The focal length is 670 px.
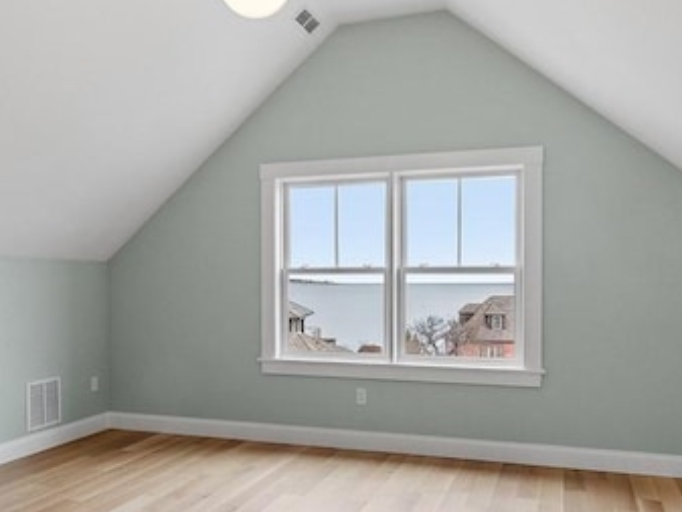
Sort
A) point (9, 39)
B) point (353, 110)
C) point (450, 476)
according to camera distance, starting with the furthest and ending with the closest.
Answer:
point (353, 110) > point (450, 476) > point (9, 39)

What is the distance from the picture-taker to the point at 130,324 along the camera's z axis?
557 cm

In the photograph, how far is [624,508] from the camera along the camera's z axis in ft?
12.0

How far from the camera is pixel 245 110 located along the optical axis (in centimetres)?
517

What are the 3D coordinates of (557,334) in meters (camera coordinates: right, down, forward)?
(1.44, 0.53, 4.48)

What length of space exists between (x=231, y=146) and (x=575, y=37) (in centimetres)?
276

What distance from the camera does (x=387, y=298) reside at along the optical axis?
195 inches

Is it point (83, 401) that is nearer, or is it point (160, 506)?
point (160, 506)

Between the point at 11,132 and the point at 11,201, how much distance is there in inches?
24.7

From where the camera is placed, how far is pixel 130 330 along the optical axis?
5.57m

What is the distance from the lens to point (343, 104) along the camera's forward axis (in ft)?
16.4

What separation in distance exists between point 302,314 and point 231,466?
4.25 feet

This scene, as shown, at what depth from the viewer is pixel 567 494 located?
12.7 feet

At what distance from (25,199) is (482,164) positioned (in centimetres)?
303

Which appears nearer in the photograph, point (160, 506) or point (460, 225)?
point (160, 506)

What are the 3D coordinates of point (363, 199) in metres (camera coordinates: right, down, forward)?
(0.17, -0.42, 5.05)

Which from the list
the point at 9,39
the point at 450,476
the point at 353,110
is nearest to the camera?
the point at 9,39

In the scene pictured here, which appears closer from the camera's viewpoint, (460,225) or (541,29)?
(541,29)

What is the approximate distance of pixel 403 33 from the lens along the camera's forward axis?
488 cm

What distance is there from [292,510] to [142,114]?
265cm

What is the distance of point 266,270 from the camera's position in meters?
5.17

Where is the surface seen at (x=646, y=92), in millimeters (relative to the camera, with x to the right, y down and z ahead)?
(1571, -842, 3477)

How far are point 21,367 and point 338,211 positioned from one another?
8.39 feet
